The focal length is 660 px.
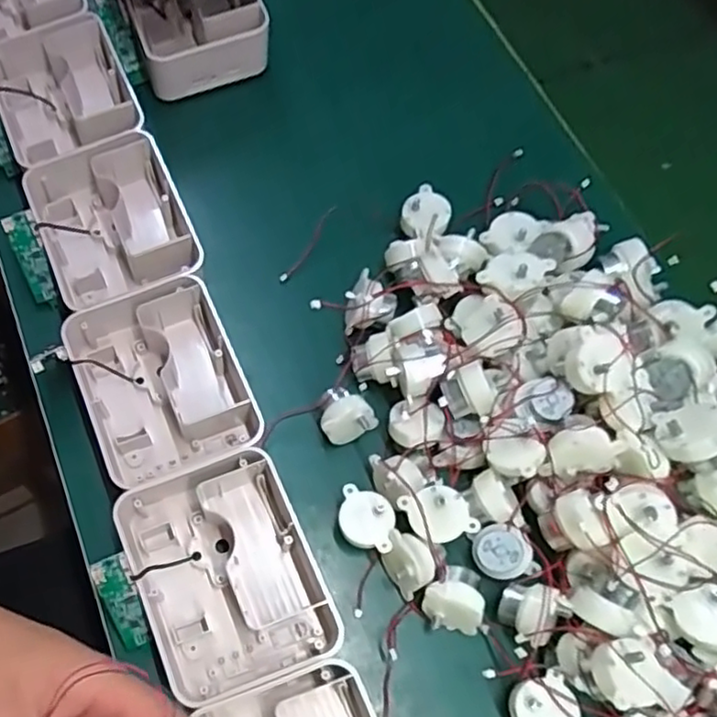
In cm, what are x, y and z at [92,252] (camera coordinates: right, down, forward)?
(-19.6, -7.7, 46.6)

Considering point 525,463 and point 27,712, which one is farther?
point 525,463

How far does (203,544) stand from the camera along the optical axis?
385 millimetres

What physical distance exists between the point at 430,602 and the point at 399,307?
189mm

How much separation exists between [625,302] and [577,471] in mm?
111

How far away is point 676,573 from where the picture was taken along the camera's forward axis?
14.08 inches

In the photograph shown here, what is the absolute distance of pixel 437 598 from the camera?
37.6 cm

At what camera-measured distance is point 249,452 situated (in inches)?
14.94

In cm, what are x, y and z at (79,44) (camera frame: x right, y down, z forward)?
(-22.5, -24.6, 52.7)

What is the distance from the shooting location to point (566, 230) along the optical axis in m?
0.480

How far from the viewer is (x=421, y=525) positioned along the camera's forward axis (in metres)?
0.387

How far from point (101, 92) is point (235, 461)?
38.6 centimetres

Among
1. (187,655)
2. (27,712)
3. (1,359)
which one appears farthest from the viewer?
(1,359)

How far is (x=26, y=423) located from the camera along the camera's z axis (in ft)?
2.762

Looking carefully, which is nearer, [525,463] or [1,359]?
[525,463]

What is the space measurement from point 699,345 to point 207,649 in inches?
13.27

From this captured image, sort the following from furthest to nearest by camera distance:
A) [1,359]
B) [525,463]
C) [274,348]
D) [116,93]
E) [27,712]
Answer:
[1,359], [116,93], [274,348], [525,463], [27,712]

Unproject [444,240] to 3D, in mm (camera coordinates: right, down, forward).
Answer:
(50, -74, 484)

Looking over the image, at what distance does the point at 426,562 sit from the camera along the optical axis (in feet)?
1.257

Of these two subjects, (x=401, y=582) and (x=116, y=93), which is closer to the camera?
(x=401, y=582)

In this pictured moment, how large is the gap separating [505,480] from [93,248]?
32.3 cm

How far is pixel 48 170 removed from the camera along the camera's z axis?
0.451 m

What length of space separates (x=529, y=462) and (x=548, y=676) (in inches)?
4.56
